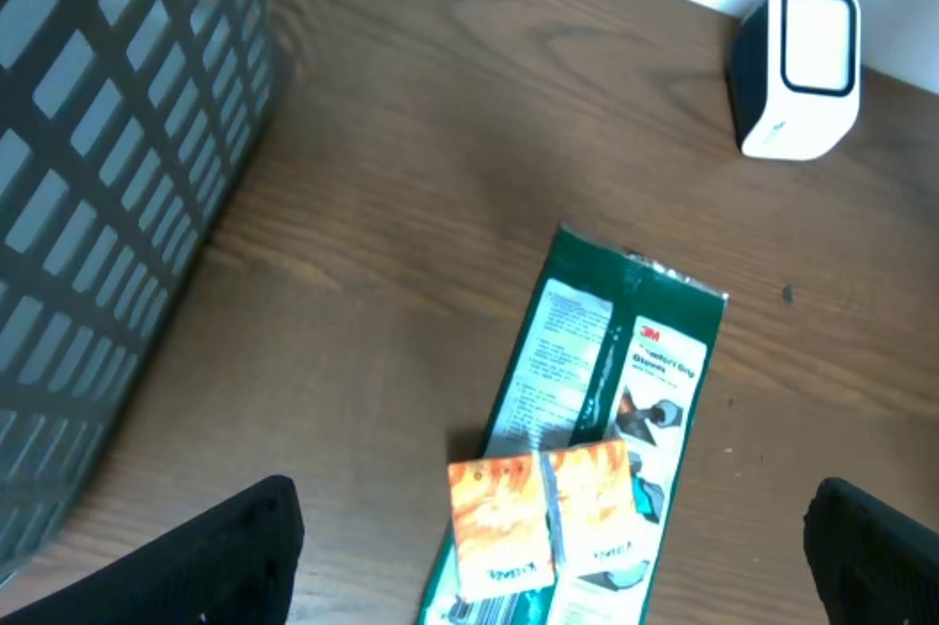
So is the packet at pixel x=606, y=369 left of the fingers, or right of them?
Options: left | right
right
what is distance of the packet at pixel x=606, y=369 to the camera
Options: 407 millimetres | 815 millimetres
407 millimetres
